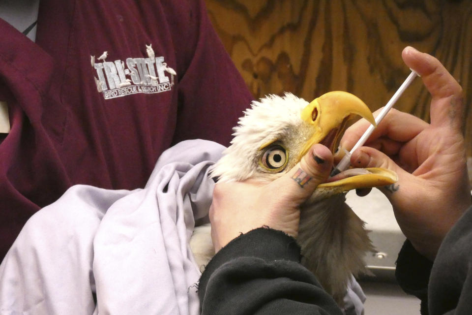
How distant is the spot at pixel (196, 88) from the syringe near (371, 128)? 9.5 inches
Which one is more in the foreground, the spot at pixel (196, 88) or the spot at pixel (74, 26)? The spot at pixel (74, 26)
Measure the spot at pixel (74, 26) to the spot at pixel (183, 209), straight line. 7.9 inches
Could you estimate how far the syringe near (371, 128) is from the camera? 24.7 inches
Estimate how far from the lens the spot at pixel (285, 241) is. 22.1 inches
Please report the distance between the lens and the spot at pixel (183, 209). 25.3 inches
